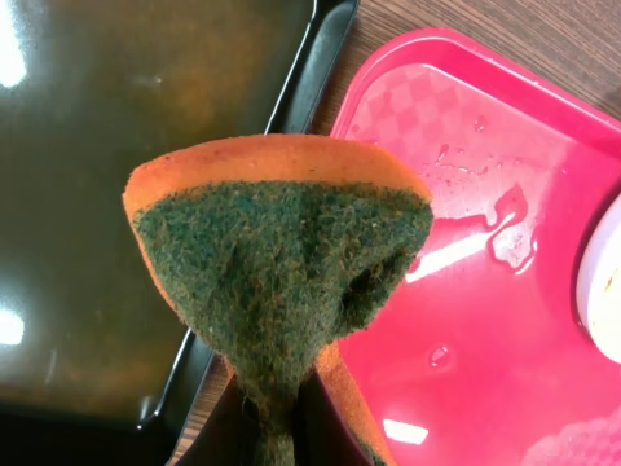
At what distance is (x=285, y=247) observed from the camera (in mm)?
74

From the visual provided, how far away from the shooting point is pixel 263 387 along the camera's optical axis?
7.5 centimetres

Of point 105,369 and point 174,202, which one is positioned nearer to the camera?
point 174,202

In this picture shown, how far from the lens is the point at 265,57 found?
0.198 m

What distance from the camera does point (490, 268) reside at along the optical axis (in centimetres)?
28.2

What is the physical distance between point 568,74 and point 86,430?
0.346 m

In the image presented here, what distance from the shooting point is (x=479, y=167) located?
10.09 inches

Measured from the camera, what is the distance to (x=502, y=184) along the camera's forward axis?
0.265 metres

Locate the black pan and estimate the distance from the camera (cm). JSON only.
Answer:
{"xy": [58, 168], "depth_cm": 18.5}

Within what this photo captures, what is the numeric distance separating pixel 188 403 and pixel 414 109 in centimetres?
19.4

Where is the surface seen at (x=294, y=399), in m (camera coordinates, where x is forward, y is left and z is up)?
(0.076, 0.003, -0.030)

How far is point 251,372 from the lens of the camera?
2.94 inches

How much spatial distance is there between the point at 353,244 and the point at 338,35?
12.9cm

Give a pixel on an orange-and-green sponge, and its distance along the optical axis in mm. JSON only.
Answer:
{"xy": [278, 259], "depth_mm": 74}

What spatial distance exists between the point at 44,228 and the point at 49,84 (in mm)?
66

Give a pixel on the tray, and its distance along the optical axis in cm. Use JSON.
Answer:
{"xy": [484, 322], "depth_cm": 29.5}

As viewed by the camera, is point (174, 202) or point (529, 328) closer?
point (174, 202)

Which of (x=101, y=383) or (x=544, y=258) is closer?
(x=101, y=383)

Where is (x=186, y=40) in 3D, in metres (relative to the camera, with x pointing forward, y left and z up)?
(0.186, 0.056, 0.087)

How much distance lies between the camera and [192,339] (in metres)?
0.228
